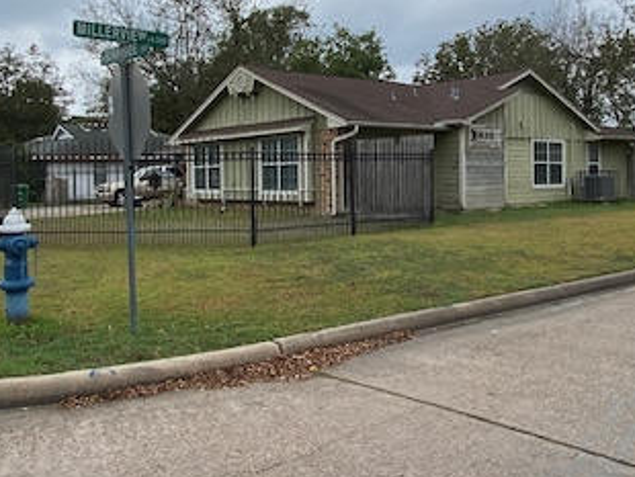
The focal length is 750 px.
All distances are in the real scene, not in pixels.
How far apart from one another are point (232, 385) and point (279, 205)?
50.5 feet

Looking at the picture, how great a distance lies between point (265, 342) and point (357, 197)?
965cm

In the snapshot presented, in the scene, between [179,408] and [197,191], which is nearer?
[179,408]

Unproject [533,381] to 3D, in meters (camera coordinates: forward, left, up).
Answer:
(5.48, -1.57, -1.03)

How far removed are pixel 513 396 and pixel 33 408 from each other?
129 inches

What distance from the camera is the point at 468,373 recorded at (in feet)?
19.0

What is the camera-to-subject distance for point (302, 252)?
11.9m

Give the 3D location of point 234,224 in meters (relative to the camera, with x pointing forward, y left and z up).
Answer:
(16.11, 1.76, 0.33)

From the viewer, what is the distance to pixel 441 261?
35.1ft

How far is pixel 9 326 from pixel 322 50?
42.7 m

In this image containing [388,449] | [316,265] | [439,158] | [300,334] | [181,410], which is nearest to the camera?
[388,449]

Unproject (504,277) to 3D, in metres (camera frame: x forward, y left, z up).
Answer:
(9.32, -2.33, -0.47)

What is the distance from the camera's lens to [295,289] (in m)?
8.72

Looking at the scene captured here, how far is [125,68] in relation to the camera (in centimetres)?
650

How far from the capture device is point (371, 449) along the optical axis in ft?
14.3

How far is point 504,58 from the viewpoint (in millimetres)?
48909

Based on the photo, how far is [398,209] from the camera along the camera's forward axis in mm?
16115

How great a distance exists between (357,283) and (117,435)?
15.4ft

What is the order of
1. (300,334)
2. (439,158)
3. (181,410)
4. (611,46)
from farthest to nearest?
(611,46)
(439,158)
(300,334)
(181,410)

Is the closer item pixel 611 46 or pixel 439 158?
pixel 439 158

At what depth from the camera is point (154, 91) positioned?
4117cm

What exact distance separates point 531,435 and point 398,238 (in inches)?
364
